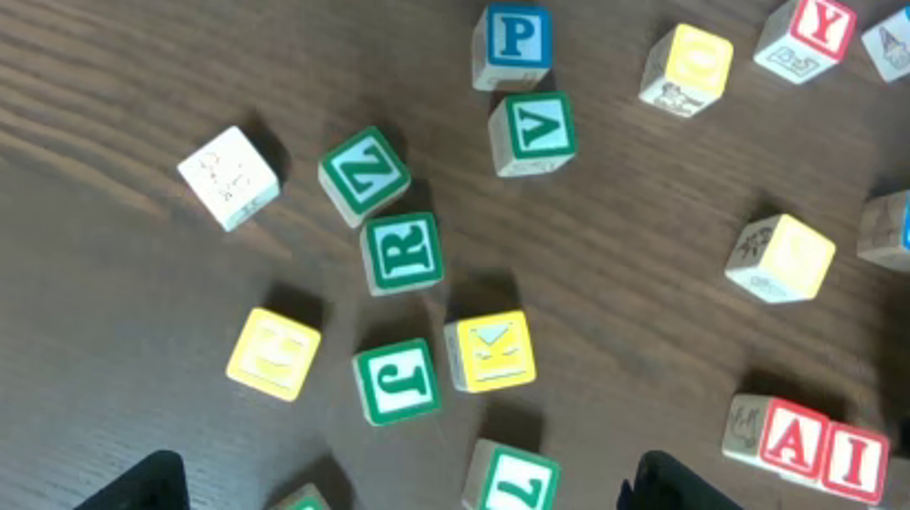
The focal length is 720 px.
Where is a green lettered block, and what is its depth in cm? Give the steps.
Position in the image: (394, 372)
Edge pixels: (361, 391), (434, 373)
Size in the image = sqrt((434 - 361)^2 + (391 - 373)^2) = 75 px
Physical size ≈ 3.1 cm
Depth = focal length * physical size / size in the image = 720 * 3.1 / 75 = 29.8 cm
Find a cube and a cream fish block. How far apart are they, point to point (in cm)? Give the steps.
Cube: pixel (513, 475), depth ≈ 29.3 cm
Cream fish block: pixel (690, 60), depth ≈ 33.5 cm
Difference in the image plane ≈ 20.2 cm
Depth difference = 33.5 - 29.3 = 4.2 cm
Distance = sqrt(difference in the image plane^2 + depth difference^2) = sqrt(20.2^2 + 4.2^2) = 20.6 cm
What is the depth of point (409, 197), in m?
0.338
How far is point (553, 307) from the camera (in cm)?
33.8
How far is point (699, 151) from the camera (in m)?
0.361
